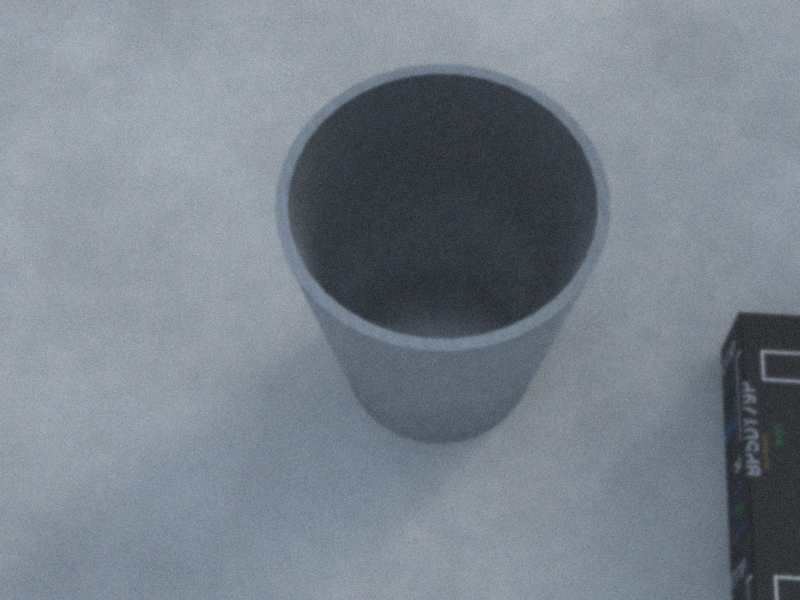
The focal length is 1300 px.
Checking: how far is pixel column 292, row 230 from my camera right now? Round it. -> It's roughly 12 inches from the lens.
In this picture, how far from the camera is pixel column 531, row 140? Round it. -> 13 inches, roughly.
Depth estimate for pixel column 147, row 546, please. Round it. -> The camera is 14 inches from pixel column 147, row 546.
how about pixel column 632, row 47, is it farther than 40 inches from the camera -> nope
